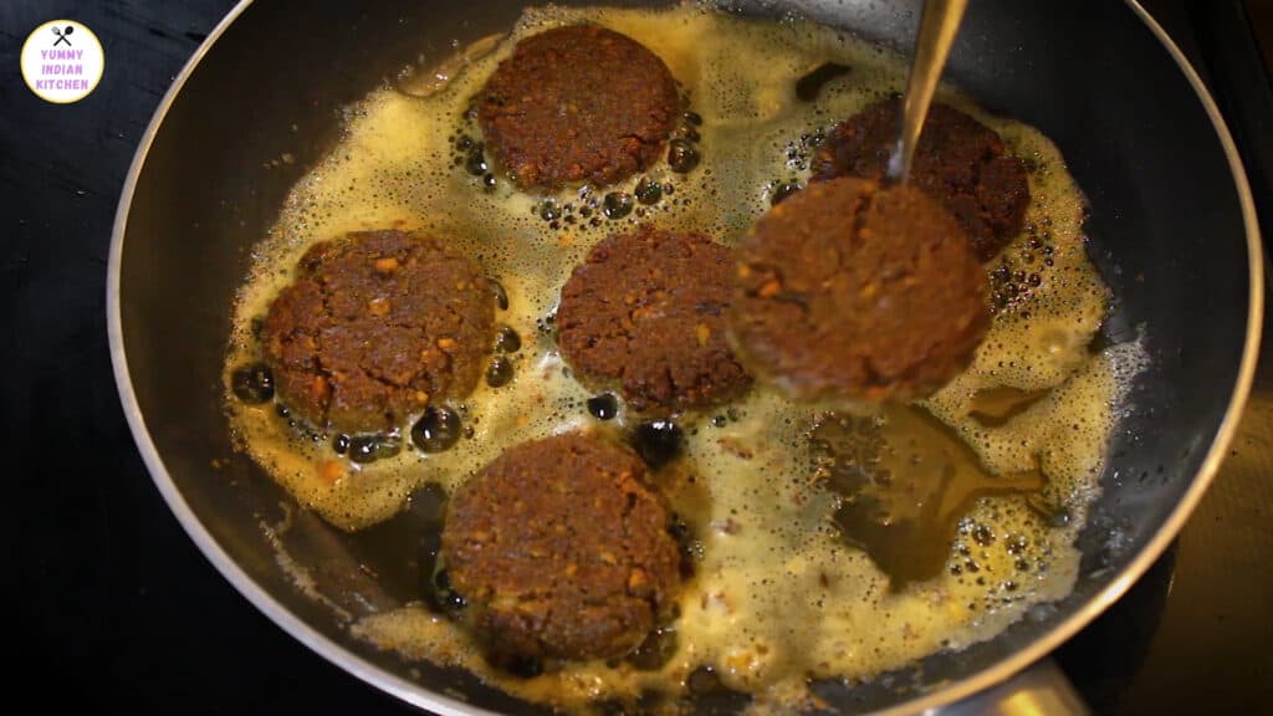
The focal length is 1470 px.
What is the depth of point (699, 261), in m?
0.461
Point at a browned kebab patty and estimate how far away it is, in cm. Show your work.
Pixel: (858, 295)
Endpoints: (734, 297), (986, 295)
Size in the image = √((986 − 734)² + (297 − 295)²) = 252 px
Actual size ≈ 6.4 cm
Depth = focal length × actual size / size in the image = 1470 × 6.4 / 252 = 37.3 cm
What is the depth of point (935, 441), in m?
0.460
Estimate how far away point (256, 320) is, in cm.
47.7
